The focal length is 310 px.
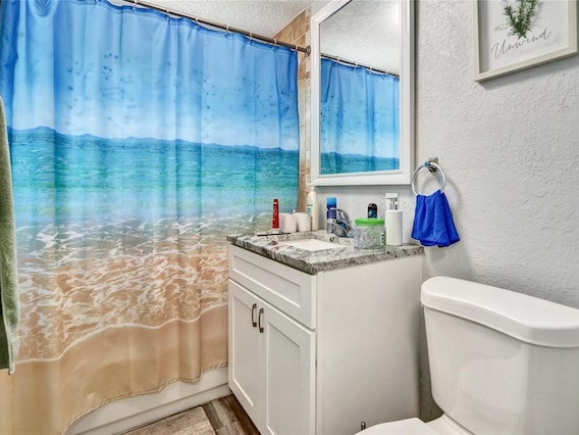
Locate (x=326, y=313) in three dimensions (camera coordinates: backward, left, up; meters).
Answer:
(-1.00, -0.12, -0.31)

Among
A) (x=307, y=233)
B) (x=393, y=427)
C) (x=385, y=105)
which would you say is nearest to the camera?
(x=393, y=427)

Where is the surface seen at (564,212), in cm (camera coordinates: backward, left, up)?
(-84, -76, 1)

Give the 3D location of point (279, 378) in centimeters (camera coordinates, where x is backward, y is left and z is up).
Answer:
(-118, 3, -60)

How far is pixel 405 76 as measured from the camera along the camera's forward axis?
123 cm

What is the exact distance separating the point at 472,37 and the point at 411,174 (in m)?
0.49

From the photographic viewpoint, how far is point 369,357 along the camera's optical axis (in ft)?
3.54

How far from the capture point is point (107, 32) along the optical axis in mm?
1405

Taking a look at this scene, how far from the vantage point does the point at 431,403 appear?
3.90 ft

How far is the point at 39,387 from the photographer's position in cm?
132

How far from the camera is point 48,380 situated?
1.32 metres

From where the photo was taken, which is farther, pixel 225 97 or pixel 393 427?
pixel 225 97

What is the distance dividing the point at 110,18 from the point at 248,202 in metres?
1.02

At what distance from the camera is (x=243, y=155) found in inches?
67.4

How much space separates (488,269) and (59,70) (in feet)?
5.92

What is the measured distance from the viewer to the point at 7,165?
0.86 meters

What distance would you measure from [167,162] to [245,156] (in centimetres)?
39

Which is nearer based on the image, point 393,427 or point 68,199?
point 393,427

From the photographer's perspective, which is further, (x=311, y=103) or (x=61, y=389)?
(x=311, y=103)

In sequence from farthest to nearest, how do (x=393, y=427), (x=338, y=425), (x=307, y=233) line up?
(x=307, y=233), (x=338, y=425), (x=393, y=427)

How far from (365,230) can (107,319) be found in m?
1.22

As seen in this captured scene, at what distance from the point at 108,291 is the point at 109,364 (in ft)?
1.10

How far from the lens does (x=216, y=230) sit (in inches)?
65.9
